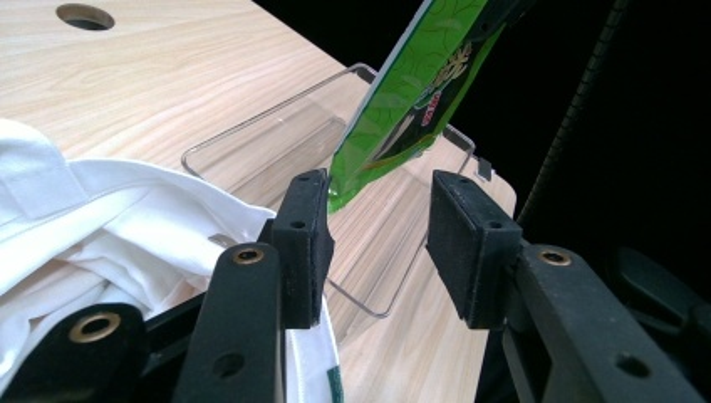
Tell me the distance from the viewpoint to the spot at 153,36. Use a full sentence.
The distance between the lens and the spot at 153,36 is 0.403 m.
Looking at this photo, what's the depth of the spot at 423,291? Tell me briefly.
The camera depth at the spot at 423,291 is 0.336 m.
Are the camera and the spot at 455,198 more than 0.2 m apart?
No.
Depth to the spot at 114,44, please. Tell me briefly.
The spot at 114,44 sits 0.369 m from the camera.
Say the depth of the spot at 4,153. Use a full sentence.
The spot at 4,153 lies at roughly 0.142 m from the camera.
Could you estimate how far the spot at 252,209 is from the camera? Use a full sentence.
The spot at 252,209 appears at a camera distance of 0.182 m.
